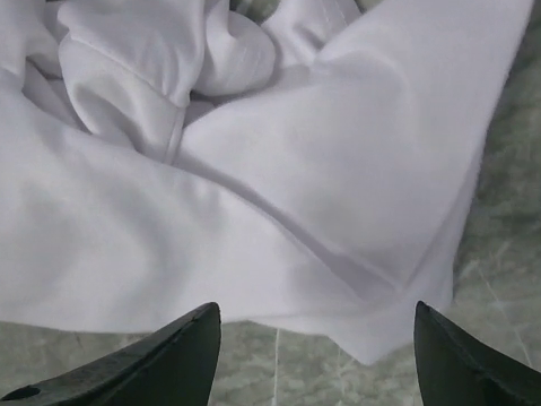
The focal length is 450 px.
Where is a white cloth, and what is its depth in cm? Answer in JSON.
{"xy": [295, 193], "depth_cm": 16.5}
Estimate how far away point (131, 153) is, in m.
0.17
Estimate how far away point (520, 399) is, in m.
0.07
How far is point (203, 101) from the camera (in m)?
0.18
